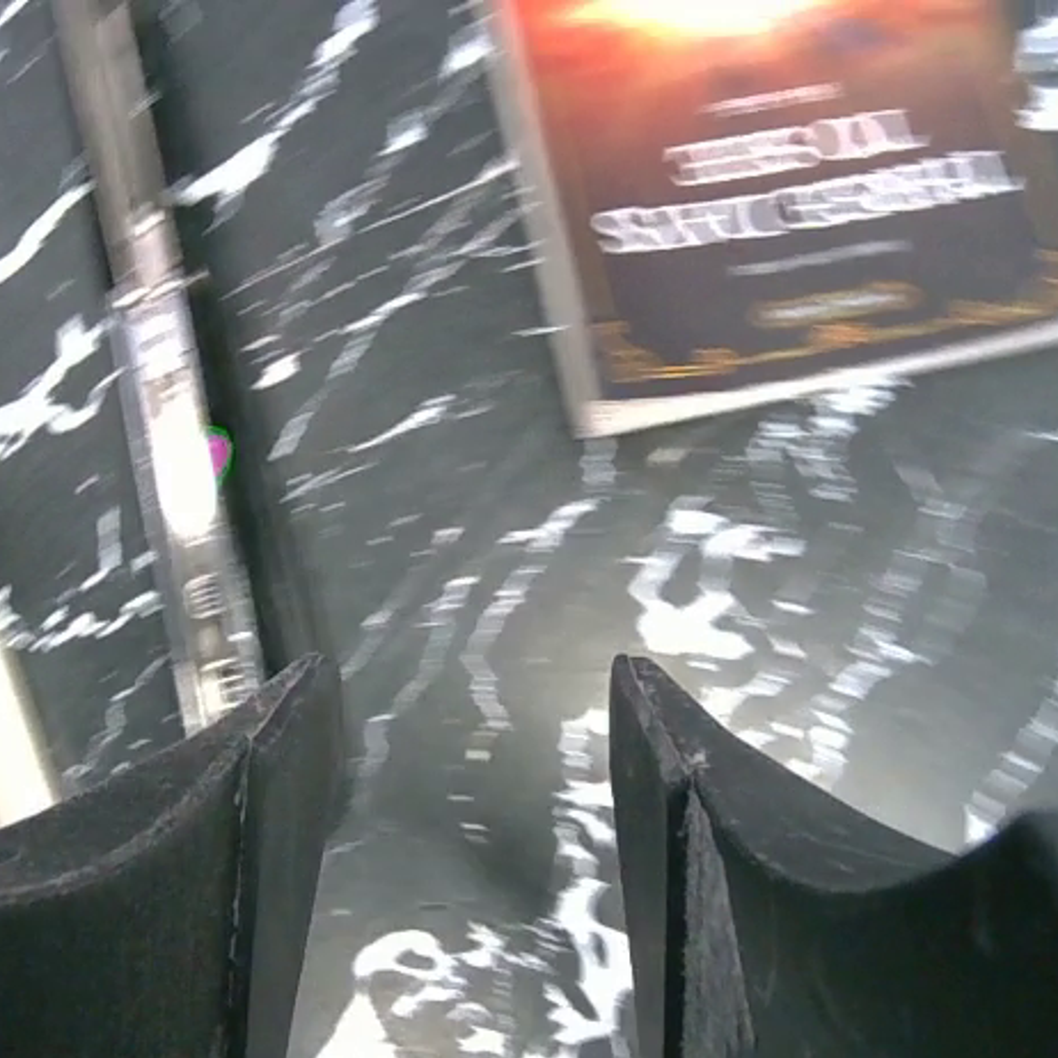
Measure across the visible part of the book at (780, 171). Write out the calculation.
Real size ≈ 14.0 cm
Endpoints: (530, 222), (1016, 125)
Apparent size = √((1016 - 530)² + (222 - 125)²) = 496 px
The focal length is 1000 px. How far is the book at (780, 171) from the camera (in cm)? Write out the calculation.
Depth = focal length × real size / apparent size = 1000 × 14.0 / 496 = 28.2 cm
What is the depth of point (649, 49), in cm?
28.5
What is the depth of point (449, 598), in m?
0.265
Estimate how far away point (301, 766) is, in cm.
12.3
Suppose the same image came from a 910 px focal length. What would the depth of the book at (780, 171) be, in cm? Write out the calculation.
Depth = focal length × real size / apparent size = 910 × 14.0 / 496 = 25.7 cm
